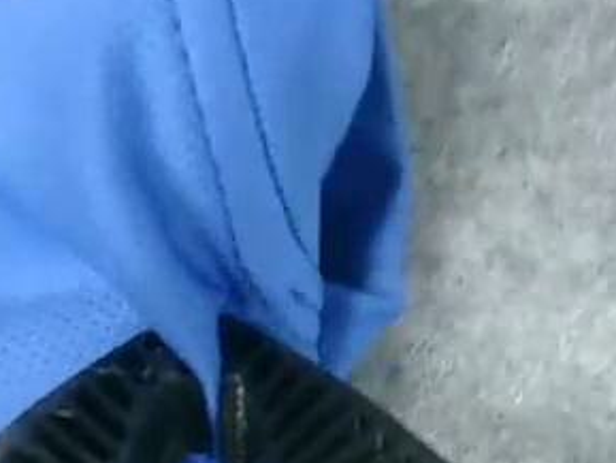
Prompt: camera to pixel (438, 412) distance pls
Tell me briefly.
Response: About 15.9 cm.

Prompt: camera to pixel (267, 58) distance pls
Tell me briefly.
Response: About 12.2 cm.

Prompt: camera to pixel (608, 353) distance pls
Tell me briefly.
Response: About 15.7 cm.

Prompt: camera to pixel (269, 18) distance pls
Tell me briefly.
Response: About 12.1 cm.

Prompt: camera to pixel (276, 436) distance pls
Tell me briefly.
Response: About 11.0 cm.

